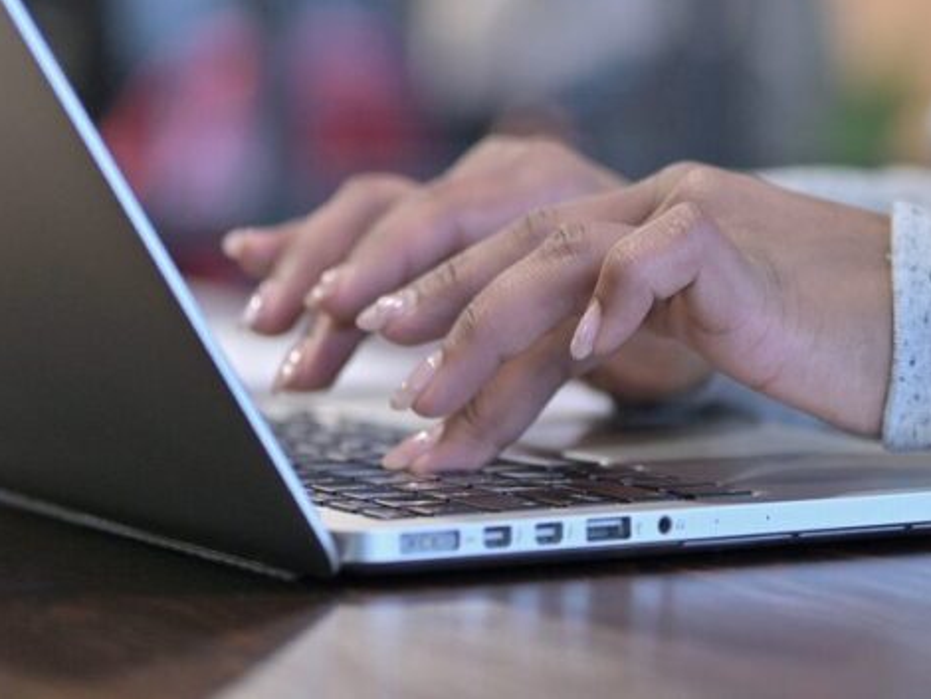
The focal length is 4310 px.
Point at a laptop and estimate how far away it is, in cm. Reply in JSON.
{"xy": [38, 204], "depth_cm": 92.8}
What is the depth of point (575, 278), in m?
0.985
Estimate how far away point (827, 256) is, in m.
1.015
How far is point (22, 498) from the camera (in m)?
1.066
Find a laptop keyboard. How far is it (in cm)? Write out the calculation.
Pixel: (470, 492)
Endpoints: (288, 458), (747, 496)
Apparent size = sqrt((747 - 288)**2 + (496 - 458)**2) = 461 px
Real size ~ 10.7 cm
Distance from the camera = focal length * real size / apparent size = 4310 * 10.7 / 461 = 100.0 cm
